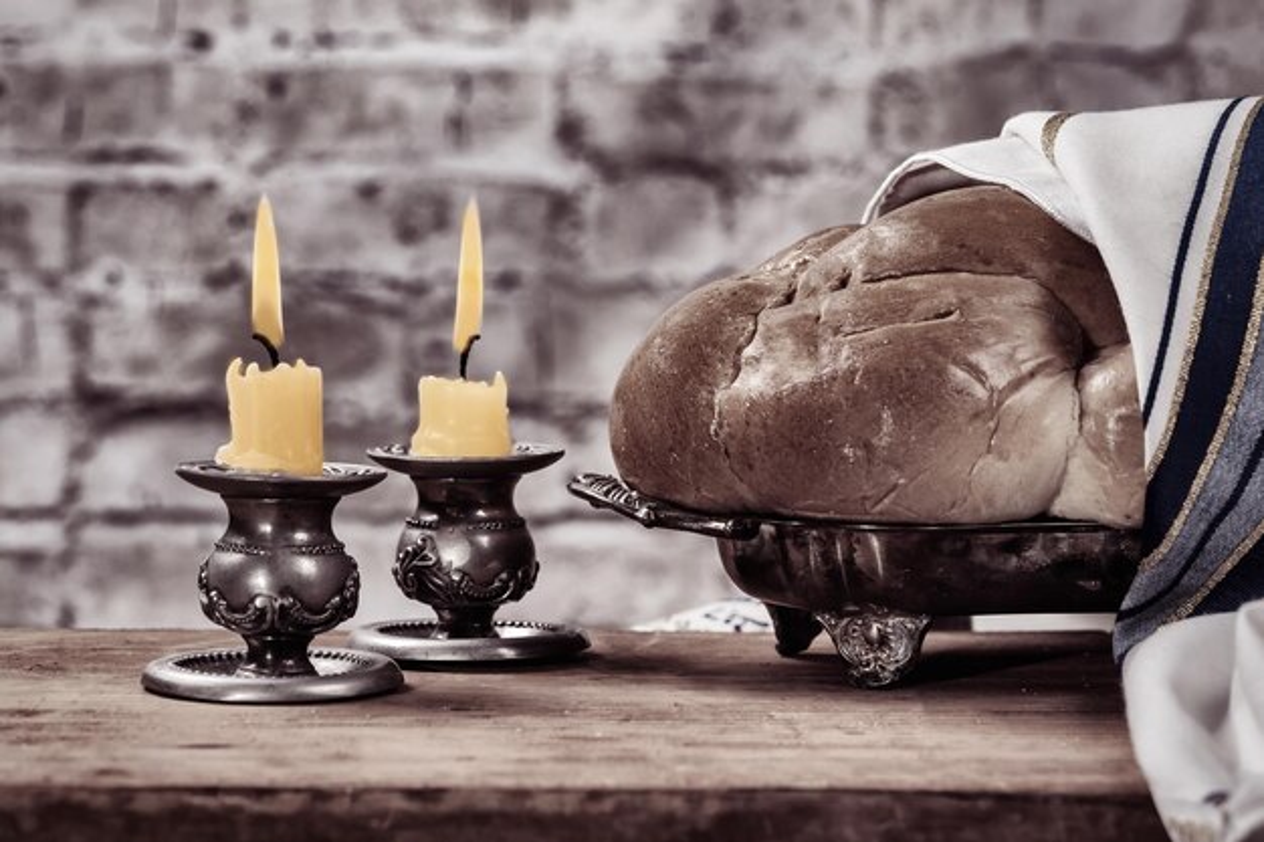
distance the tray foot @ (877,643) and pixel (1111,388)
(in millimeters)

102 millimetres

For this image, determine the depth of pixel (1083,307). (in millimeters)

768 millimetres

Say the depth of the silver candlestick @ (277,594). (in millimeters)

752 millimetres

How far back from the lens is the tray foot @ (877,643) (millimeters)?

786 millimetres

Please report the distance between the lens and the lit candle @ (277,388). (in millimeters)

756 millimetres

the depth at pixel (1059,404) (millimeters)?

751 millimetres

